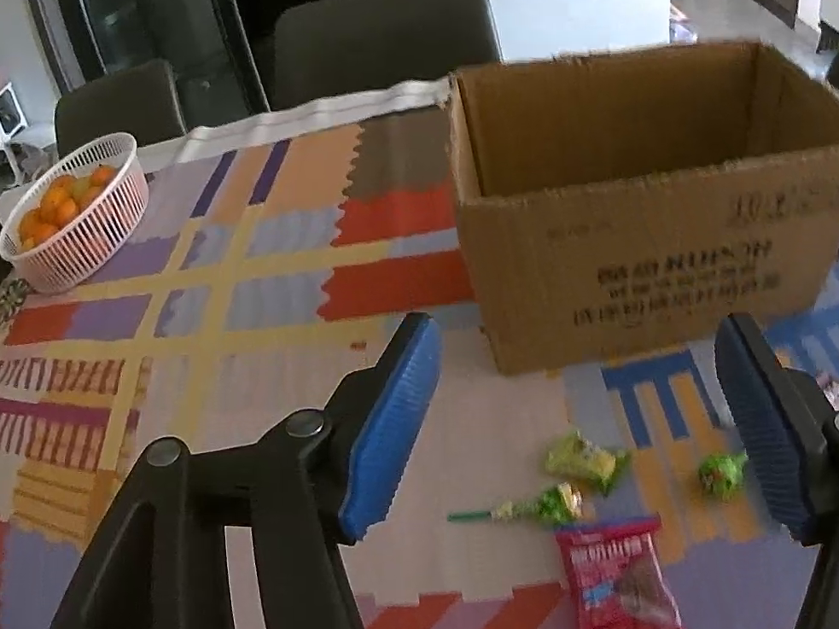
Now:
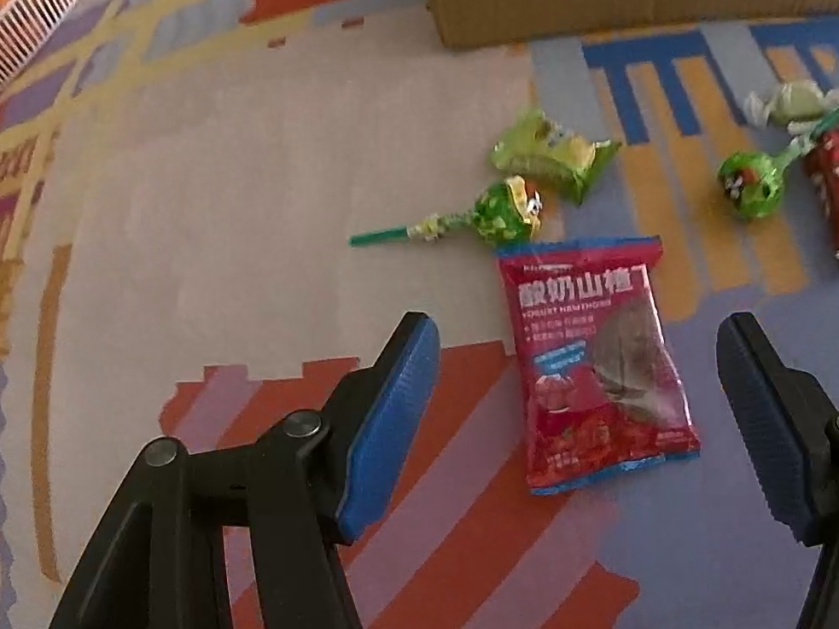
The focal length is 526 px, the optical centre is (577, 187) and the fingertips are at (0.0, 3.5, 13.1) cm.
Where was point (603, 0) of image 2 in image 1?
[616, 341]
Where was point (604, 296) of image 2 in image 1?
[624, 556]
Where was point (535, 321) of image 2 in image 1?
[581, 572]
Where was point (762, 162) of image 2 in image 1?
[727, 463]
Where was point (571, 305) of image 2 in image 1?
[604, 561]
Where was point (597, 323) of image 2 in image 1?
[620, 571]
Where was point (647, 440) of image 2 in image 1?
out of view
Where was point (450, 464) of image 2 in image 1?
out of view
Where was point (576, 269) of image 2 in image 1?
[606, 539]
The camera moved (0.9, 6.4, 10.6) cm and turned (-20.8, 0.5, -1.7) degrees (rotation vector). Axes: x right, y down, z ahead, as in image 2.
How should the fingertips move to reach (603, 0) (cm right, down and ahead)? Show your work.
Match in image 1: (616, 341)
Lens distortion: too large to triangulate
Depth ≈ 23.3 cm
Right of the camera ≈ 1.2 cm
Down from the camera ≈ -8.7 cm
From the fingertips = (right, down, depth) - fingertips = (1.2, -8.7, 23.3) - (0.0, 3.5, 13.1) = (1.2, -12.2, 10.2) cm
If I closed now, would that point be between the fingertips? no
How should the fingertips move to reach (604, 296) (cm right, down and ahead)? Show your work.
Match in image 1: (624, 556)
Lens distortion: too large to triangulate
Depth ≈ 16.6 cm
Right of the camera = (x - centre x) · depth / focal length = (604 - 577) · 16.6 / 526 = 0.9 cm
Down from the camera = (y - centre y) · depth / focal length = (296 - 187) · 16.6 / 526 = 3.4 cm
From the fingertips = (right, down, depth) - fingertips = (0.9, 3.4, 16.6) - (0.0, 3.5, 13.1) = (0.9, -0.1, 3.5) cm
If I closed now, would that point be between the fingertips? no
